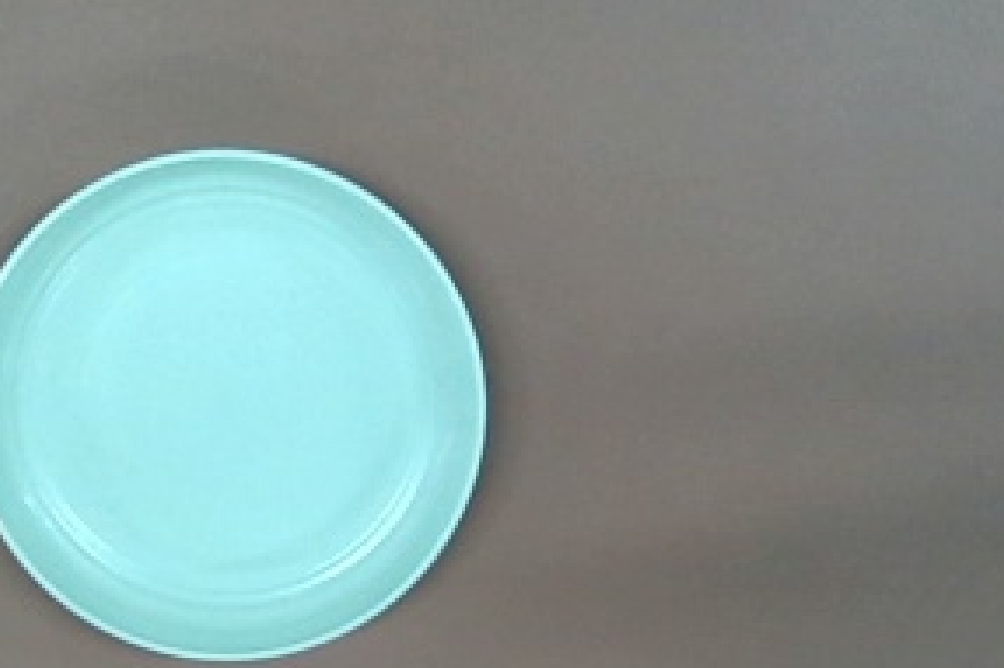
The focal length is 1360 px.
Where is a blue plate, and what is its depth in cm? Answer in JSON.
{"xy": [229, 396], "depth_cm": 53.6}
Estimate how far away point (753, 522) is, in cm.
55.8
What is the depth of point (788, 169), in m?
0.52
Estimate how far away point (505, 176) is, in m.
0.52
